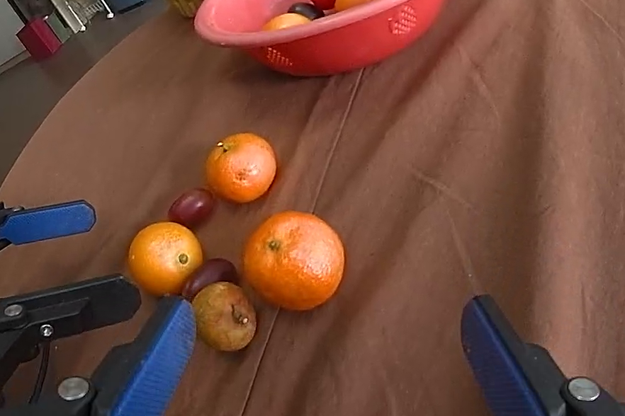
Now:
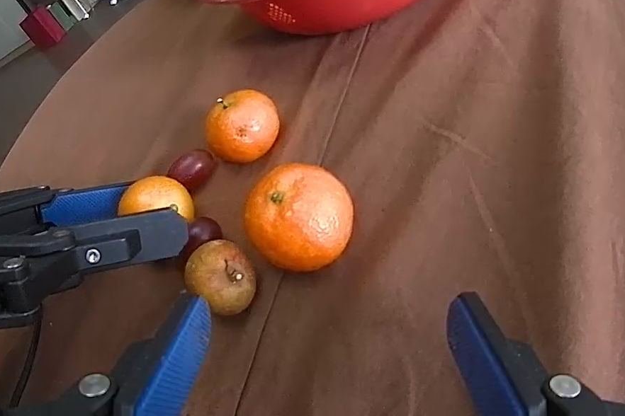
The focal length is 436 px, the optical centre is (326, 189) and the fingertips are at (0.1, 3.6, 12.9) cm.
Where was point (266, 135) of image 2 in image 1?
[263, 179]
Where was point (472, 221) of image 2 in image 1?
[453, 267]
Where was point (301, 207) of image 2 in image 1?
[296, 255]
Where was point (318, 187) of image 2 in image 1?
[312, 235]
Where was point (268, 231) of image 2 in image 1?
[266, 275]
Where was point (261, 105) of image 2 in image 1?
[259, 149]
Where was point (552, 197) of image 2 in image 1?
[527, 247]
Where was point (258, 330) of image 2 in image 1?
[256, 363]
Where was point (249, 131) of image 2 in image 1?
[247, 175]
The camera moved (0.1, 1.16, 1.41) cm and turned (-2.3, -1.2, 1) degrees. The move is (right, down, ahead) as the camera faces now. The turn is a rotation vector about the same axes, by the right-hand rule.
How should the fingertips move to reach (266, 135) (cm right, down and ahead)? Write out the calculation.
Match in image 1: (263, 179)
Lens distortion: small
Corrected for the turn = (263, 179) rotated by (2.3, 1.2, -1) degrees = (272, 163)
Shift in y = 163 − 135 = 28 px
Pixels from centre = 163 − 189 = -26 px
Depth = (focal length × move down − pixels from centre × move ahead) / shift = (436 × 1.16 − (-26) × 1.41) / 28 = (505.76 − (-36.66)) / 28 = 542.42 / 28 = 19.4 cm
Right of the camera = (x − centre x) × depth / focal length = (266 − 326) × 19.4 / 436 = -2.7 cm
Down from the camera = (y − centre y) × depth / focal length = (135 − 189) × 19.4 / 436 = -2.4 cm
From the fingertips = (right, down, depth) − fingertips = (-2.7, -2.4, 19.4) − (0.1, 3.6, 12.9) = (-2.8, -6.0, 6.5) cm
Between the fingers? no
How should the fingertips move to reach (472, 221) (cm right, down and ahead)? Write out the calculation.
Match in image 1: (453, 267)
Lens distortion: too large to triangulate
Depth ≈ 15.2 cm
Right of the camera ≈ 5.3 cm
Down from the camera ≈ 1.2 cm
From the fingertips = (right, down, depth) − fingertips = (5.3, 1.2, 15.2) − (0.1, 3.6, 12.9) = (5.2, -2.4, 2.3) cm
Between the fingers? no
